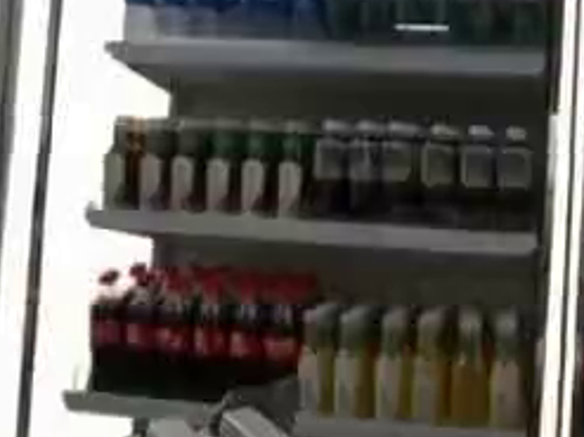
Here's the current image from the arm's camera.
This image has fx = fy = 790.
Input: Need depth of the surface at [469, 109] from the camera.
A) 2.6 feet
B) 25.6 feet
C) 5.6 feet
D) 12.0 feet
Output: C
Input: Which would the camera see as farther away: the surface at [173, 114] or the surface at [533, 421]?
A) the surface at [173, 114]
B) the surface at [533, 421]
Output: A
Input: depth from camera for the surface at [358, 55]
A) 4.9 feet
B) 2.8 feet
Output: A
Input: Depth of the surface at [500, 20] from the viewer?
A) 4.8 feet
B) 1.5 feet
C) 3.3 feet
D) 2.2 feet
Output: A
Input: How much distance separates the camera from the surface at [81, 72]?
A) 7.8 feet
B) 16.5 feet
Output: A
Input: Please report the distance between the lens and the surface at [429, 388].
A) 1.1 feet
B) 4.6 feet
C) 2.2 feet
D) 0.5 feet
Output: B
